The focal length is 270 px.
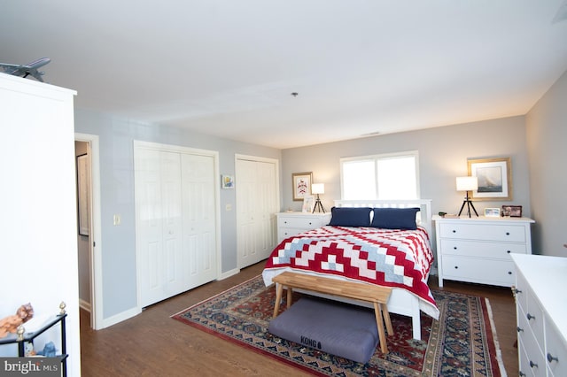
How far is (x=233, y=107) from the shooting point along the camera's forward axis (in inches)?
113

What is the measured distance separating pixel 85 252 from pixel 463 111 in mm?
5084

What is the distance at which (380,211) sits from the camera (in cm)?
405

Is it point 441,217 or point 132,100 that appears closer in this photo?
point 132,100

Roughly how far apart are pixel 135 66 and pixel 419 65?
2.10m

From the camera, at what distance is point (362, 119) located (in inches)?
139

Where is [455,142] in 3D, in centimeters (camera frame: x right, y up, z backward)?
(257, 68, -398)

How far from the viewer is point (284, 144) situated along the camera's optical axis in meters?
5.20

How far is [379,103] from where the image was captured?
2871 millimetres

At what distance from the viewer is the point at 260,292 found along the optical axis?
3572 mm

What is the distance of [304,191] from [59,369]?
4651mm

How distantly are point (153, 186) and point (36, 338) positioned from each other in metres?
2.43

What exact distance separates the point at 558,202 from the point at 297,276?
8.61 ft

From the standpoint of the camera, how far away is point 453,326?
8.45 ft

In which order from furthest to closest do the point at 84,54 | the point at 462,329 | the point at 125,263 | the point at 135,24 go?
the point at 125,263
the point at 462,329
the point at 84,54
the point at 135,24

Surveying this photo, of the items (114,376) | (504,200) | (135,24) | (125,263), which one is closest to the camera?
(135,24)

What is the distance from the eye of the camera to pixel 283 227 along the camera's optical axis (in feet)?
16.6

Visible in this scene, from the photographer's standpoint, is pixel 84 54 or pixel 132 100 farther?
pixel 132 100

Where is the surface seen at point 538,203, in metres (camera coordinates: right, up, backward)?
(3.05, -0.18, -3.21)

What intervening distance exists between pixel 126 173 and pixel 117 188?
0.19 metres

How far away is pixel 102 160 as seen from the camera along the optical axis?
9.45 feet

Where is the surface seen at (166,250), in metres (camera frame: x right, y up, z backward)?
(-1.53, -0.81, -3.52)
